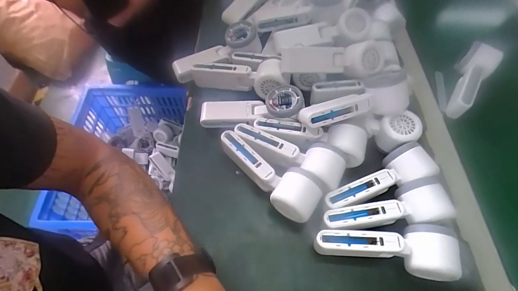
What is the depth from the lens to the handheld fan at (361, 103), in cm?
41.4
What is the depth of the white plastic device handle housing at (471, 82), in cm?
50.4
